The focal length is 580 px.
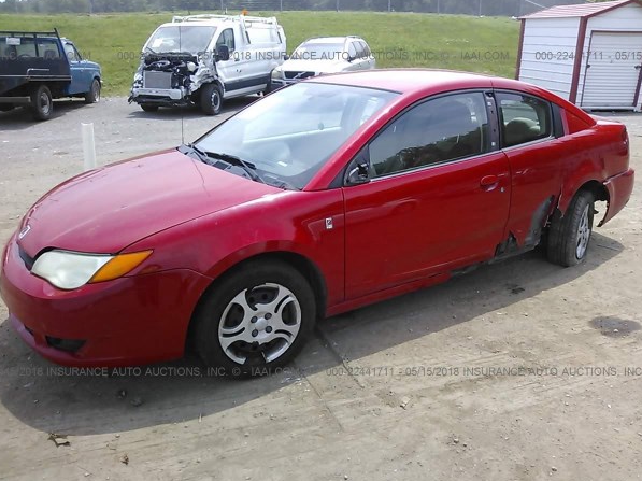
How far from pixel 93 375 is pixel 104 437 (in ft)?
1.94

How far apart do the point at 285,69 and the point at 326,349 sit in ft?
40.2

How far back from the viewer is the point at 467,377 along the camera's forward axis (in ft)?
11.2

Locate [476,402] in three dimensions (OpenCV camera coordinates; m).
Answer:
(0.85, 0.89, 3.17)

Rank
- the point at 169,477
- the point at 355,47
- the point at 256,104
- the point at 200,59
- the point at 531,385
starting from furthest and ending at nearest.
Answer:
the point at 355,47 → the point at 200,59 → the point at 256,104 → the point at 531,385 → the point at 169,477

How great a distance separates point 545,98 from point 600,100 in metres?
12.9

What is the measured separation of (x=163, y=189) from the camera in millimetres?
3386

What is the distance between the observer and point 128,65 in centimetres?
2192

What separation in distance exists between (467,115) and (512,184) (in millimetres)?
599

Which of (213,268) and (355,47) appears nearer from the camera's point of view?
(213,268)

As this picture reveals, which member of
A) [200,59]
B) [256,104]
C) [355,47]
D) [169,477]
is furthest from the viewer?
[355,47]

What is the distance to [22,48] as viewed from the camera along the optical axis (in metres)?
13.0

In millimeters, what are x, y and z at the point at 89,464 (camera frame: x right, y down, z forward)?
(-1062, 1027, 2650)

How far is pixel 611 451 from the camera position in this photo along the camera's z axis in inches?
111

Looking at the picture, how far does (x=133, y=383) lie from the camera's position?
3.27m

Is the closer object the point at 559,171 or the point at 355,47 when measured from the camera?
the point at 559,171

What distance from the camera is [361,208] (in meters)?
3.46

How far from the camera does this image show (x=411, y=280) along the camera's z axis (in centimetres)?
387

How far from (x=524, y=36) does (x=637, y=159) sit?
911cm

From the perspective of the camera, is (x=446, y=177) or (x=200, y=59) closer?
(x=446, y=177)

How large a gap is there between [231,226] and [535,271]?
299cm

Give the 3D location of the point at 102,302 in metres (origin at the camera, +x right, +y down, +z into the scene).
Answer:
(-1.05, 0.30, 2.79)

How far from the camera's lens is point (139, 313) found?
2863mm
